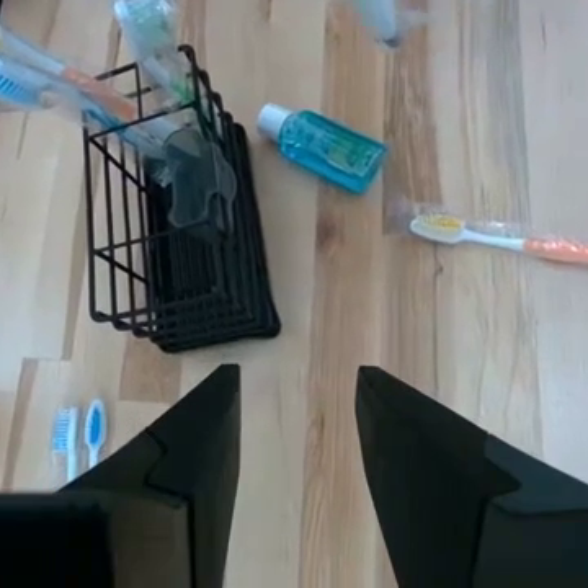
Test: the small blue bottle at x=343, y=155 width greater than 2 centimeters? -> Yep.
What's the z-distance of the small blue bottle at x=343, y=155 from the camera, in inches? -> About 13.5 inches.
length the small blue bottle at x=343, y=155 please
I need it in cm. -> About 9.1 centimeters.
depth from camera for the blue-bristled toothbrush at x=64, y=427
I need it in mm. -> About 362 millimeters.
